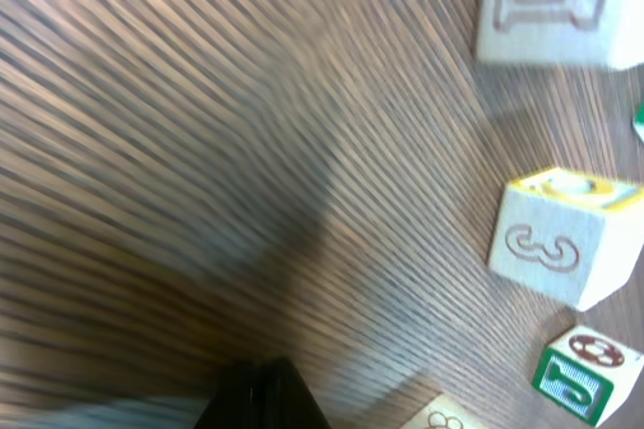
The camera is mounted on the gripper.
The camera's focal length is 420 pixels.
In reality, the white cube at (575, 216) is 0.041 m wide.
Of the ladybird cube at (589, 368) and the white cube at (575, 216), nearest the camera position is the white cube.
